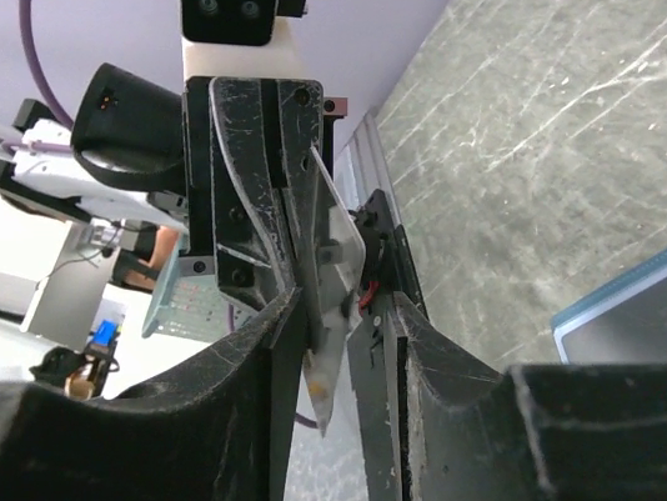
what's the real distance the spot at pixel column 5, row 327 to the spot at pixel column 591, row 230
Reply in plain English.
The vector from the spot at pixel column 5, row 327 to the spot at pixel column 591, row 230 has a length of 357.3 centimeters.
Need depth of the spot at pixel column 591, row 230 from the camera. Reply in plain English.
Relative to the camera, the spot at pixel column 591, row 230 sits at a depth of 29.8 centimeters.
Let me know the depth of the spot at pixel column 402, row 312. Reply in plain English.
The distance between the lens and the spot at pixel column 402, row 312 is 11.9 centimeters.
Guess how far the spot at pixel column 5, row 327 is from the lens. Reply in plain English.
Relative to the camera, the spot at pixel column 5, row 327 sits at a depth of 310.4 centimeters.
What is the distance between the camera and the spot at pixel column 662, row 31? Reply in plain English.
The distance from the camera to the spot at pixel column 662, row 31 is 29.5 centimeters.
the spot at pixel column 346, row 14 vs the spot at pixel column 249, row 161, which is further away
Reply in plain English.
Ranking the spot at pixel column 346, row 14 and the spot at pixel column 249, row 161 by depth, the farther comes out as the spot at pixel column 346, row 14.
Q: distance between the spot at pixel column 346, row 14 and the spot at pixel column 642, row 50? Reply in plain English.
In the real scene, the spot at pixel column 346, row 14 and the spot at pixel column 642, row 50 are separated by 42.2 centimeters, point to point.
